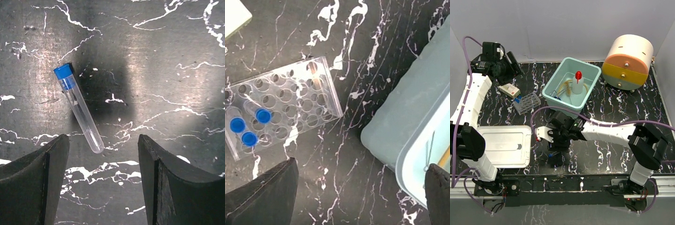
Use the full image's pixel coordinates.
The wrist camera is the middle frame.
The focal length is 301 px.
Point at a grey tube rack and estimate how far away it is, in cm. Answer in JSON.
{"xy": [276, 105], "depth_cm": 34.1}
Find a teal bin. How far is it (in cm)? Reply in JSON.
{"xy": [421, 91], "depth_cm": 35.2}
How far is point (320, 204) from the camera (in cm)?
41.1
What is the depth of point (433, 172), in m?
0.13
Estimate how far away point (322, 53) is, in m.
0.37
